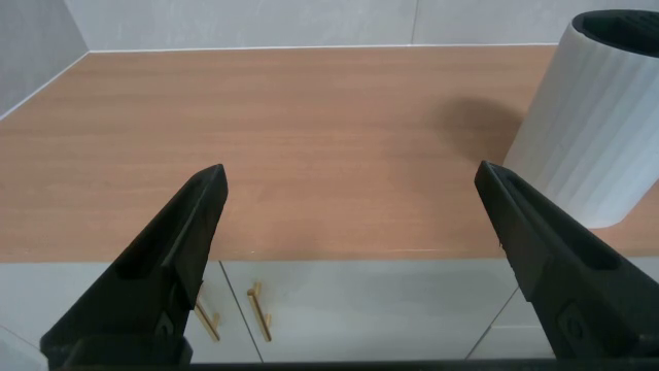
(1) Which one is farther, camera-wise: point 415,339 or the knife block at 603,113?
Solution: Point 415,339.
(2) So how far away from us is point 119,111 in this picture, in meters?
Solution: About 0.570 m.
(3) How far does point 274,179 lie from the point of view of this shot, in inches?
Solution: About 17.1 in.
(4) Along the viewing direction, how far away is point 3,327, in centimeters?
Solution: About 51.6 cm.
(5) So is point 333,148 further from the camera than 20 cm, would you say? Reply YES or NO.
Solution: YES.
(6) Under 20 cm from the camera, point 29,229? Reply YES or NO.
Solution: NO.
